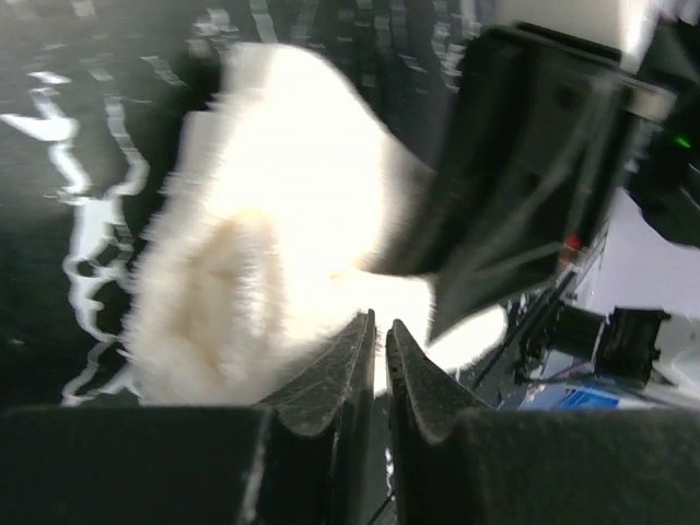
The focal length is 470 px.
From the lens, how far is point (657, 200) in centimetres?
25.0

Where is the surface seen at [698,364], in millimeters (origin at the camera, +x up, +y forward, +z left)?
(-101, 436, -343)

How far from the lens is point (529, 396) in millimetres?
606

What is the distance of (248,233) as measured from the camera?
12.9 centimetres

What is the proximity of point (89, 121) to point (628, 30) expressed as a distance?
172mm

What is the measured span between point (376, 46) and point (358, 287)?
108mm

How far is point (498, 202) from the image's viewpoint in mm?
183

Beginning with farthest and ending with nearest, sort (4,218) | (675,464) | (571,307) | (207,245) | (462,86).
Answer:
1. (571,307)
2. (462,86)
3. (207,245)
4. (4,218)
5. (675,464)

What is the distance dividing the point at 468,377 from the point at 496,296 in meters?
0.212

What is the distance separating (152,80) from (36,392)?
8.7 cm

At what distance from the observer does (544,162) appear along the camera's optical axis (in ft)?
0.557

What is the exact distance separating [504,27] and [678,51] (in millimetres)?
78

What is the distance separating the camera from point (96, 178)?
0.411ft

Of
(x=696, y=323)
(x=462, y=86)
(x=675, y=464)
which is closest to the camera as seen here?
(x=675, y=464)

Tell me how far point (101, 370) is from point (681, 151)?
0.926 ft

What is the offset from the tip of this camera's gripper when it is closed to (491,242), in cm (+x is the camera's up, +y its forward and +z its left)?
(2.8, 3.7, -4.8)

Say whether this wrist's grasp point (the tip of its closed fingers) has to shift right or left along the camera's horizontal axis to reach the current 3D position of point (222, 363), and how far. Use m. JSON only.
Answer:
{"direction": "left", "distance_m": 0.044}

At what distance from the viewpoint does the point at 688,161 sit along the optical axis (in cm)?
23.5

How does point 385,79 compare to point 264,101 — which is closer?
point 264,101

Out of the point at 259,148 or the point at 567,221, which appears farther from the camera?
the point at 567,221

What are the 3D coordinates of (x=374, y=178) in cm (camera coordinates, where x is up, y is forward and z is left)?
(3.3, 18.8, -1.0)

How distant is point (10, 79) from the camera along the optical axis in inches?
4.19

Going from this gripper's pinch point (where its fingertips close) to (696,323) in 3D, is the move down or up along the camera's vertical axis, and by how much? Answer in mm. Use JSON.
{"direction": "down", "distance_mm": 42}

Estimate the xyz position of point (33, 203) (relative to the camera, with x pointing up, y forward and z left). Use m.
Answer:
(0.014, 0.115, 0.074)

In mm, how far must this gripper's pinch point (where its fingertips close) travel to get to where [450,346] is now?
73

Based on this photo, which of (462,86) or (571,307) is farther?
(571,307)

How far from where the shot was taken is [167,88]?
13.4 centimetres
